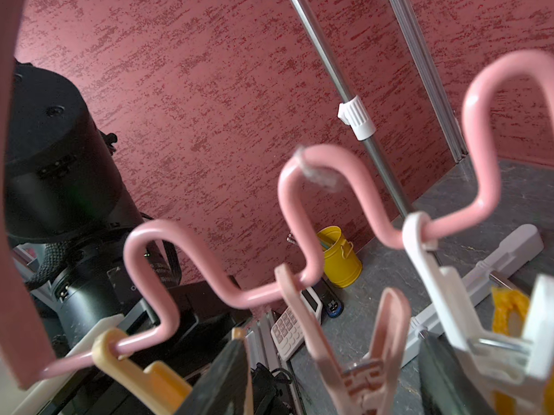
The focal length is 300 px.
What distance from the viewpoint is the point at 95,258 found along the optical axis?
0.636 feet

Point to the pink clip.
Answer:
(354, 367)

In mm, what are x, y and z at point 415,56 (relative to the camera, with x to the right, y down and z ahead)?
(385, -392, 760)

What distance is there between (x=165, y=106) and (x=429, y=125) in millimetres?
711

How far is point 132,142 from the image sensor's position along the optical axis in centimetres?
71.6

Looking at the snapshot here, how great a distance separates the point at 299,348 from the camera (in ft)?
2.343

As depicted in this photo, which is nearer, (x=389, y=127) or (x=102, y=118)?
(x=102, y=118)

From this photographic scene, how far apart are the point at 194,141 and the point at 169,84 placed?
12.4cm

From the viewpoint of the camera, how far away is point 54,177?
6.16 inches

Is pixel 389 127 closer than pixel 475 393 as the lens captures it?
No

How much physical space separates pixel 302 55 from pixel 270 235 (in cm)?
43.9

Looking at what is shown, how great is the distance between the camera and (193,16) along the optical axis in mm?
665

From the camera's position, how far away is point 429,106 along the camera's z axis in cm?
82.1

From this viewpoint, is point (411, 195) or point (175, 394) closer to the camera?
point (175, 394)

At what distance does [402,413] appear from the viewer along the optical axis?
1.542ft

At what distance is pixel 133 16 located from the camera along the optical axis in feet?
2.134

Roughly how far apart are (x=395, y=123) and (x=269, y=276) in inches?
21.37

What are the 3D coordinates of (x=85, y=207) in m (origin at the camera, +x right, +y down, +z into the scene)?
(-0.095, -0.001, 0.174)
